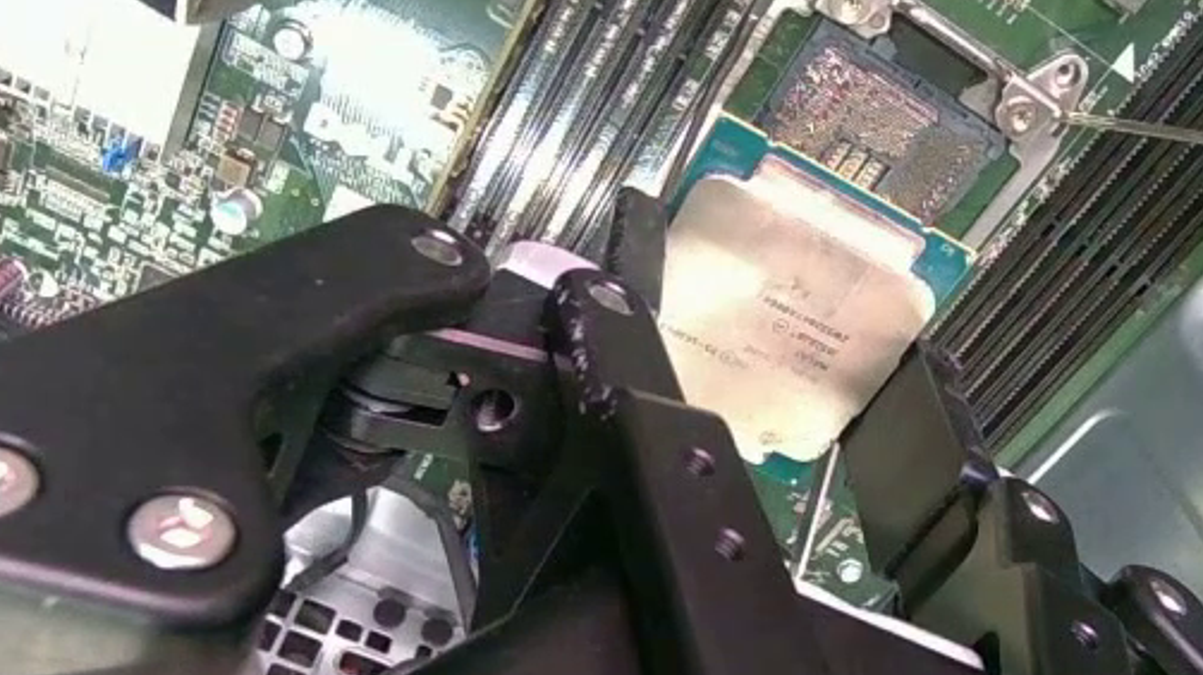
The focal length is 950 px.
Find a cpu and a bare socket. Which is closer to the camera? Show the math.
Cpu: at (800, 336), depth ≈ 14.7 cm
Bare socket: at (895, 111), depth ≈ 21.2 cm
Depths: 14.7 < 21.2
Closer: cpu
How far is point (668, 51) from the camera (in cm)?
20.6
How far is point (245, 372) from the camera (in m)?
0.074
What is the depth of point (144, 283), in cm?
23.8
